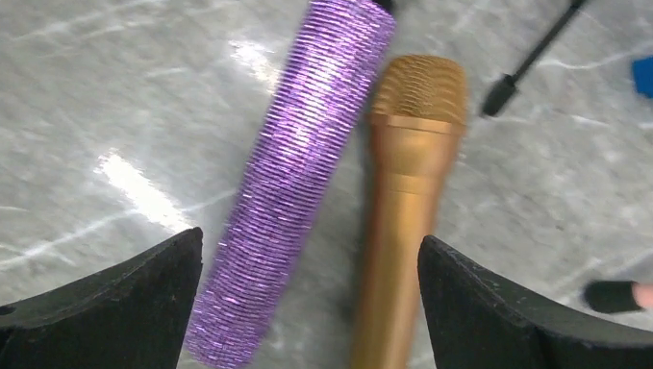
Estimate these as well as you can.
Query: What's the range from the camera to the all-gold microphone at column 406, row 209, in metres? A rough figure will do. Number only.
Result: 0.19
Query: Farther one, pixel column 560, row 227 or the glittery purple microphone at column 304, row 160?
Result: pixel column 560, row 227
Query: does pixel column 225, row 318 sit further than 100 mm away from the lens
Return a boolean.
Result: True
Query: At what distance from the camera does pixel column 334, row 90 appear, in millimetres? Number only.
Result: 182
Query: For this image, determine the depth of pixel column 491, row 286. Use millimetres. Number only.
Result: 95
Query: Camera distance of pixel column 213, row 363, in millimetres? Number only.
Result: 193
